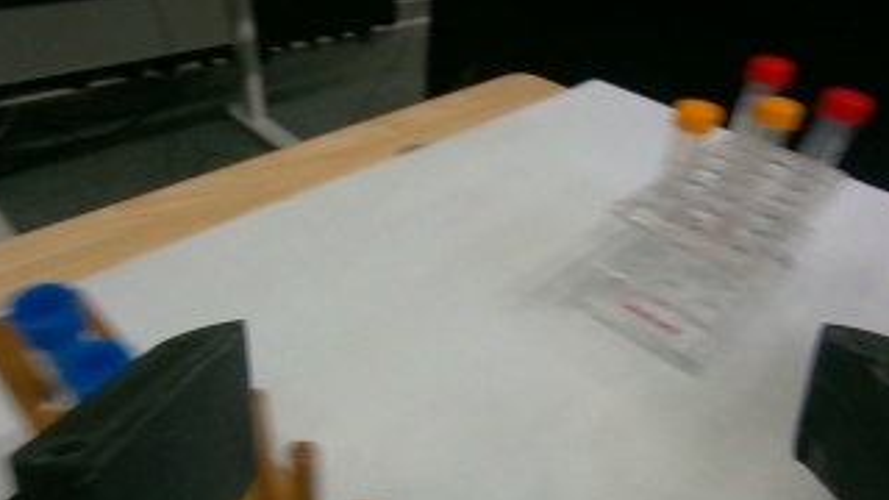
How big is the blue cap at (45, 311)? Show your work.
True span: about 1.7 cm
Opposite edges: (45, 284), (45, 348)
Span in the image = 348 - 284 = 64 px
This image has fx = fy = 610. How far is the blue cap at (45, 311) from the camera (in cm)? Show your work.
Distance from the camera = focal length * true span / span in the image = 610 * 1.7 / 64 = 16.2 cm
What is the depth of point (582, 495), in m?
0.271
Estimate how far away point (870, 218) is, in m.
0.484
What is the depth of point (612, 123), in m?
0.576
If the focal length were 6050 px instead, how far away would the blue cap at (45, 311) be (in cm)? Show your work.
Distance from the camera = focal length * true span / span in the image = 6050 * 1.7 / 64 = 160.7 cm
